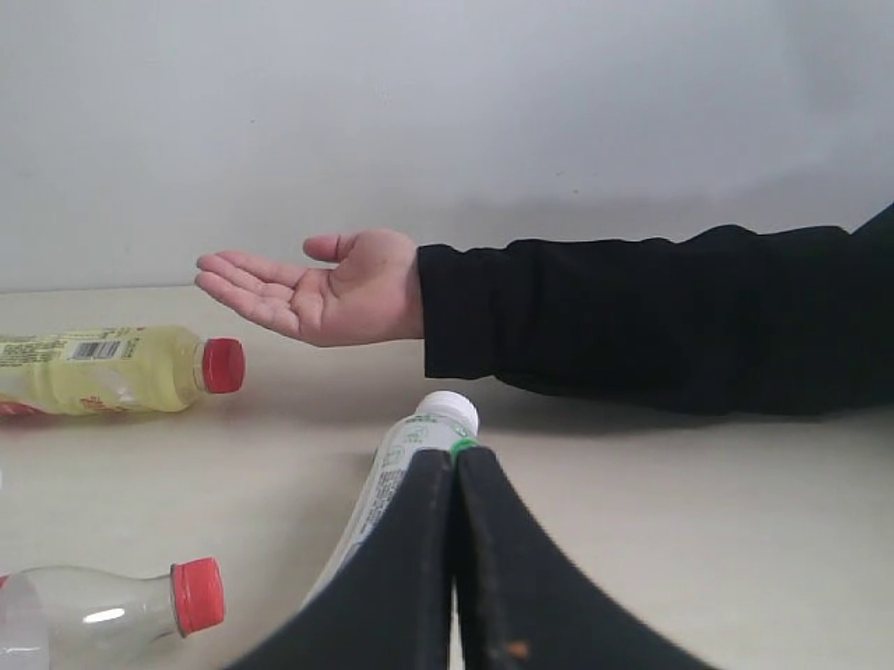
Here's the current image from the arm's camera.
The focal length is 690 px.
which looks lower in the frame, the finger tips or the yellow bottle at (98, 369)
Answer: the finger tips
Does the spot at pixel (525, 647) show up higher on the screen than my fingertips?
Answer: no
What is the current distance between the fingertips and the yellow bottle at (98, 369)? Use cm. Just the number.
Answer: 43.2
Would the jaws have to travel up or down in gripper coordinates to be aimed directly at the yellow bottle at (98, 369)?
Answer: down
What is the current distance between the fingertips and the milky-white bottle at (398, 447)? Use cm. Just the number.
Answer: 24.7
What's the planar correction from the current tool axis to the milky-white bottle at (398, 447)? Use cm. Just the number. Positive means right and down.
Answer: -2.4, 12.2
